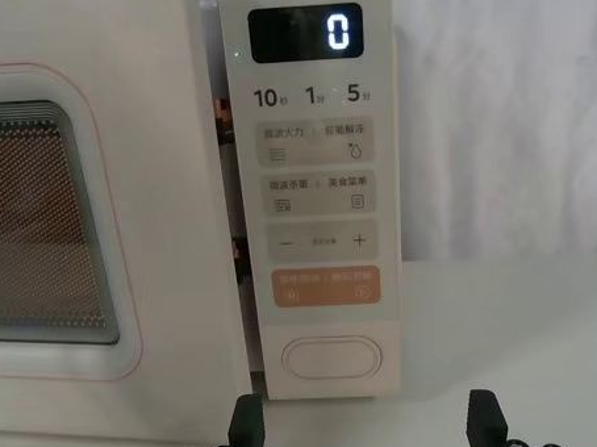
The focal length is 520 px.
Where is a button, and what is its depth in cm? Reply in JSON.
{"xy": [334, 355], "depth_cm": 30.0}
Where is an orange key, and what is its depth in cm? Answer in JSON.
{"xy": [328, 289], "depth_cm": 28.5}
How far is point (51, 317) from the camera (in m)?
0.28
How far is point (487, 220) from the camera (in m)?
0.61
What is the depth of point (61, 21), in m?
0.21
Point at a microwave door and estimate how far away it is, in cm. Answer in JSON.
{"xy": [146, 115], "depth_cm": 21.9}
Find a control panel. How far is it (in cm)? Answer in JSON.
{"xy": [314, 182], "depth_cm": 26.4}
